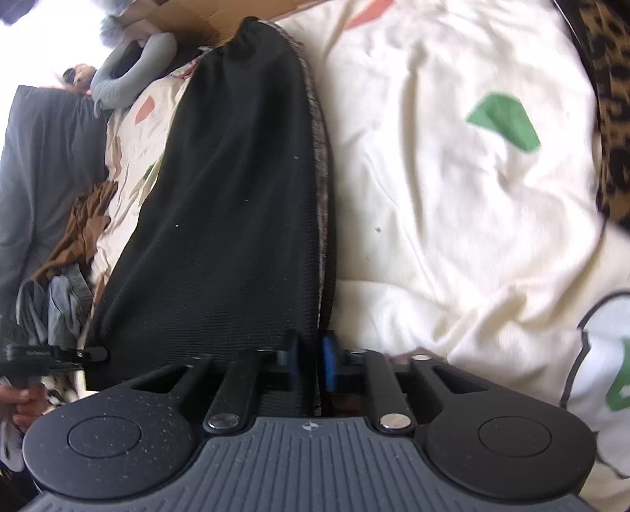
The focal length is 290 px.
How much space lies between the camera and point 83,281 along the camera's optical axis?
1.724ft

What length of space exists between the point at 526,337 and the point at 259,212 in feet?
0.593

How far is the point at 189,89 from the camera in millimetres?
331

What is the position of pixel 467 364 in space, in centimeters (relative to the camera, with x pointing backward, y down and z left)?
(-11.1, 4.1, -6.8)

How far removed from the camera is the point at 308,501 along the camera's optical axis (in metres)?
0.037

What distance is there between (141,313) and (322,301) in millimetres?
205

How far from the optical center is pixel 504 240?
0.132 metres

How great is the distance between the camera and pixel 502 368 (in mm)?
104

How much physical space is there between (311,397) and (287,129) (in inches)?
7.42

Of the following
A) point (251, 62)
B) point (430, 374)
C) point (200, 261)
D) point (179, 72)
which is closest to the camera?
point (430, 374)

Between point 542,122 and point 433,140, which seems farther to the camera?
point 433,140

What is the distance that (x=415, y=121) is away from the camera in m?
0.182

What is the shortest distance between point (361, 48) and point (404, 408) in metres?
0.313

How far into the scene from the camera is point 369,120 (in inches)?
8.13

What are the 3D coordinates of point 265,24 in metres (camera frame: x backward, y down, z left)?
(-0.299, -0.345, 0.067)

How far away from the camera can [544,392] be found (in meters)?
0.093

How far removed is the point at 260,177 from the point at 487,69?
19.7 centimetres

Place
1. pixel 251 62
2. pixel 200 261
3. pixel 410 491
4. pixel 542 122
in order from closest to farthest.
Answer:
pixel 410 491 → pixel 542 122 → pixel 200 261 → pixel 251 62

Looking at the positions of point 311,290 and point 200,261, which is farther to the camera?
point 200,261

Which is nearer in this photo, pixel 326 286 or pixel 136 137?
pixel 326 286

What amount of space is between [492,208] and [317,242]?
10.3cm

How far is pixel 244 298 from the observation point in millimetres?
192

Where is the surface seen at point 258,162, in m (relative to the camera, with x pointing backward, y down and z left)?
(-0.216, -0.085, 0.043)
